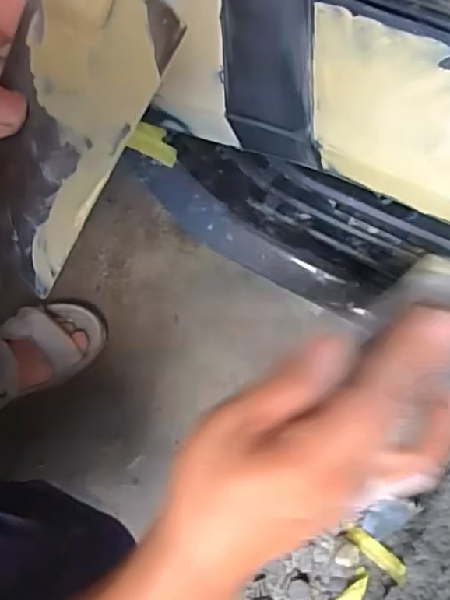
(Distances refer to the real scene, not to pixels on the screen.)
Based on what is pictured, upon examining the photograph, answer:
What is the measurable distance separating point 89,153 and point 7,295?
0.594m

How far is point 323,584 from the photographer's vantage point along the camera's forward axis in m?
0.810

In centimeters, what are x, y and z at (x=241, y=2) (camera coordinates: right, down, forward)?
(0.7, -14.2, 26.8)

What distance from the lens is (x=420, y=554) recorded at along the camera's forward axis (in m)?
0.772

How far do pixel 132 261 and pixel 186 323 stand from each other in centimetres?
12.1

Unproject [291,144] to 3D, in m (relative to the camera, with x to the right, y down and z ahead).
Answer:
(0.032, -0.076, 0.275)

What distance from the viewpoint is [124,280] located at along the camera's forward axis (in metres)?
0.788

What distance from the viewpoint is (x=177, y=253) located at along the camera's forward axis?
81.4 cm

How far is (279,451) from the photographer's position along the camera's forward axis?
0.741 feet

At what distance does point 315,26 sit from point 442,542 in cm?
72.6

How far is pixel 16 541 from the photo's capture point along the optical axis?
14.77 inches

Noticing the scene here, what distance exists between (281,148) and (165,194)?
0.187 metres

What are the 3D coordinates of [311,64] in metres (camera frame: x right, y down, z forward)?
(0.038, -0.105, 0.252)

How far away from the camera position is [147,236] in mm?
821

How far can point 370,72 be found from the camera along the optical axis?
0.791 ft

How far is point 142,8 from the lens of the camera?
193 millimetres
